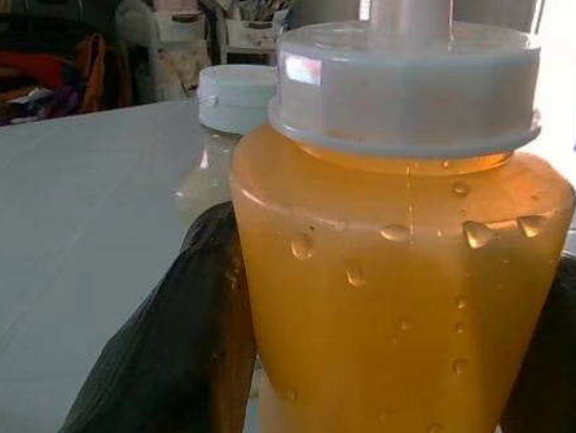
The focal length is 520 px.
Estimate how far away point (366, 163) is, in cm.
6.5
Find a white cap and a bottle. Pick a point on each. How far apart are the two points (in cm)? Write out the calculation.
White cap: at (236, 92), depth ~ 16.5 cm
Bottle: at (403, 237), depth ~ 5.8 cm
Offset across the image ~ 5.3 cm
Depth offset = 16.5 - 5.8 = 10.7 cm
Straight-line distance = sqrt(offset across the image**2 + depth offset**2) = sqrt(5.3**2 + 10.7**2) = 11.9 cm
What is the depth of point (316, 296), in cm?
6.4
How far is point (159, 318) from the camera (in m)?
0.061
